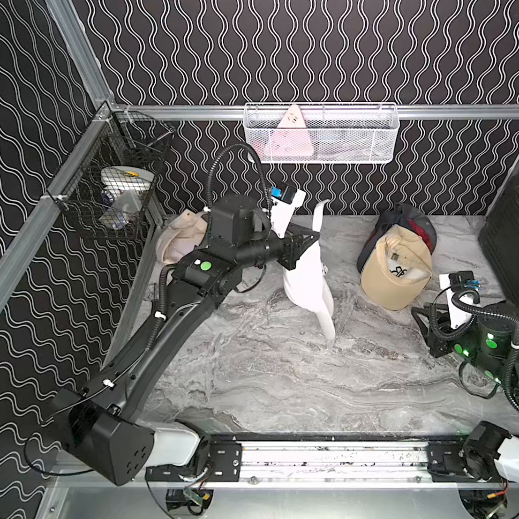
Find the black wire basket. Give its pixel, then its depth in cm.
(115, 178), 81.1 cm
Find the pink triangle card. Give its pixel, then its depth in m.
(282, 143), 0.893 m
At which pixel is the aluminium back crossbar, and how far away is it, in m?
(120, 111), 0.929 m
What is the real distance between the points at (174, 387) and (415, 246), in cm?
74.8
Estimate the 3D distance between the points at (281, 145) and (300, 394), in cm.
62.8
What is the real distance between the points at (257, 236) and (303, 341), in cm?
43.8
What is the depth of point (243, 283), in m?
1.053
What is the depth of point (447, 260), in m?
1.119
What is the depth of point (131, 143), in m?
1.020
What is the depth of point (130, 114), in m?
0.931
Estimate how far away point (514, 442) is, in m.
0.645
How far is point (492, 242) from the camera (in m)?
1.056
